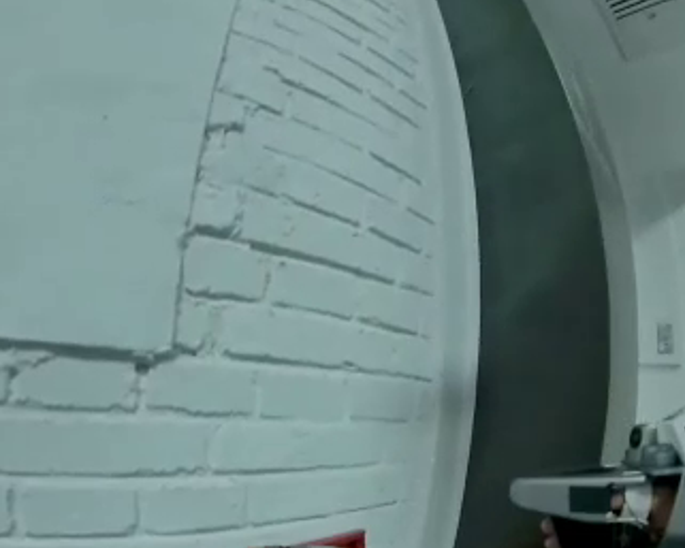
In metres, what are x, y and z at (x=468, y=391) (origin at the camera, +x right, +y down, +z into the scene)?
(0.199, 0.168, 0.471)

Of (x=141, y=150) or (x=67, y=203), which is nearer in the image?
(x=67, y=203)

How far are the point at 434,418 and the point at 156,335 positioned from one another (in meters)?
0.40

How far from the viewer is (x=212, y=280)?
0.30 meters

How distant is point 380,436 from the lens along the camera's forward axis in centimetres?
38.8

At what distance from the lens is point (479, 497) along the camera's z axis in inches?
15.91

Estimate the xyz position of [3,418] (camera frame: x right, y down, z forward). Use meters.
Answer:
(-0.273, 0.098, 0.152)

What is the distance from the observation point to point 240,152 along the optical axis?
0.35m

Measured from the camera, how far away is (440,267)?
51.8cm

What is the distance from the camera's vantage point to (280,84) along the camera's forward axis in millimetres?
414

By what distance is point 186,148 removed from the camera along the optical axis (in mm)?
314

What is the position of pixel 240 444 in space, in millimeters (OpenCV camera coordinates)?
(-98, 167, 275)

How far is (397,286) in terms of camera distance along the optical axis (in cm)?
45.7

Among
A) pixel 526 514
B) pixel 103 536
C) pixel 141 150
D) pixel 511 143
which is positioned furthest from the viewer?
pixel 511 143

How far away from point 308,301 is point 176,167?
0.649ft

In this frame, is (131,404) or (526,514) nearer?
(131,404)

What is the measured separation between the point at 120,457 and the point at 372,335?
0.32 m

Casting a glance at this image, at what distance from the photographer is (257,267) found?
33.3 centimetres

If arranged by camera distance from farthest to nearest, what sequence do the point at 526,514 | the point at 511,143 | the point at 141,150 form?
1. the point at 511,143
2. the point at 526,514
3. the point at 141,150

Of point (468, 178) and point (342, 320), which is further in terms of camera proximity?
point (468, 178)

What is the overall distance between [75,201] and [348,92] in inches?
15.80

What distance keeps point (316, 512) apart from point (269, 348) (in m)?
0.21

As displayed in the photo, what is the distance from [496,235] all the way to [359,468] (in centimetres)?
40.7
